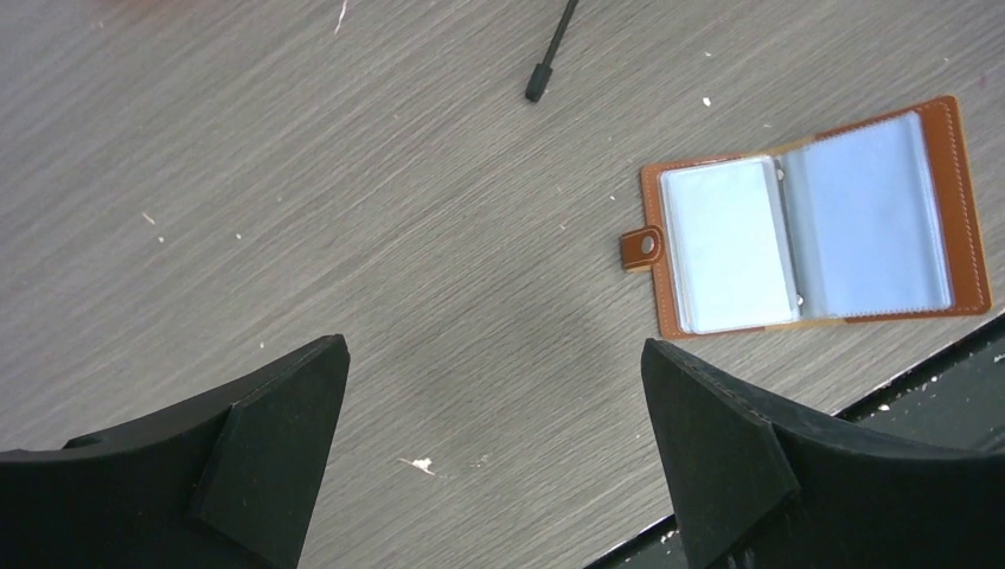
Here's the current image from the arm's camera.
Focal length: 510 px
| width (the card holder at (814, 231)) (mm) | 101 |
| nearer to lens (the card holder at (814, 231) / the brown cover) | brown cover |
